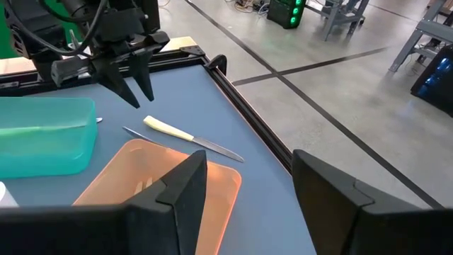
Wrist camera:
The camera is separated from the yellow-handled knife at x=191, y=138 by 46 centimetres.
The lateral shift required before the jaws line up with the yellow-handled knife at x=191, y=138 is 8 centimetres to the left.
